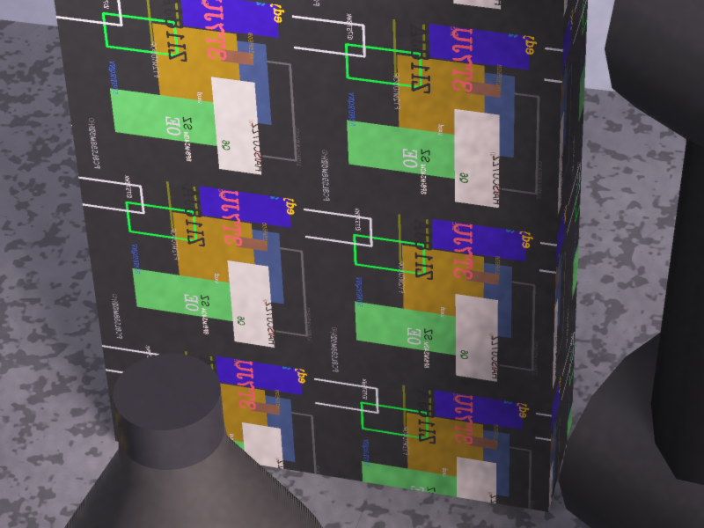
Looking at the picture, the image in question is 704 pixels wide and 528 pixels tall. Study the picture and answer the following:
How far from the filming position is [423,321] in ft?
3.33

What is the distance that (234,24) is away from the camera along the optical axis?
36.84 inches

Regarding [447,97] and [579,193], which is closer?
[447,97]

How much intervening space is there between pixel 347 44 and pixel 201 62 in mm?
60

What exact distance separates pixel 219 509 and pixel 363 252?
0.988ft

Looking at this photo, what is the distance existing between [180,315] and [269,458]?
87 mm

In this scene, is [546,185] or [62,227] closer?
[546,185]

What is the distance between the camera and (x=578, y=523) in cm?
107.0

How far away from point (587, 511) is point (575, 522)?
18.6 cm

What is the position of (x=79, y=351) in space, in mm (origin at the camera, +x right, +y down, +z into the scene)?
(-125, 40, 1157)

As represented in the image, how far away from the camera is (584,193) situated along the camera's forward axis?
4.025ft

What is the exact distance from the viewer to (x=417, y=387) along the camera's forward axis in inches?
41.04

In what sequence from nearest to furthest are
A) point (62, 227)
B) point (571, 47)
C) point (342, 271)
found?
point (571, 47) < point (342, 271) < point (62, 227)

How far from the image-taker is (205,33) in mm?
942

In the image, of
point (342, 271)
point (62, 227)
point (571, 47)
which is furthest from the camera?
point (62, 227)

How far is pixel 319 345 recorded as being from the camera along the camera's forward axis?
104.0cm

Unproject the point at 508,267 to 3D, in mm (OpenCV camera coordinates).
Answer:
(61, 2, 984)

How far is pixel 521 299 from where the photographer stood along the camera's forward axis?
0.99m

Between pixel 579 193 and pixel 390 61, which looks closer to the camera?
pixel 390 61

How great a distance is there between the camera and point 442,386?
103.8cm

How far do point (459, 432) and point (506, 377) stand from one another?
41 millimetres

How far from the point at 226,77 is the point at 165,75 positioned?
0.080 feet

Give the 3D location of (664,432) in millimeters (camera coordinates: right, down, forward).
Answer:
(105, 57, 848)
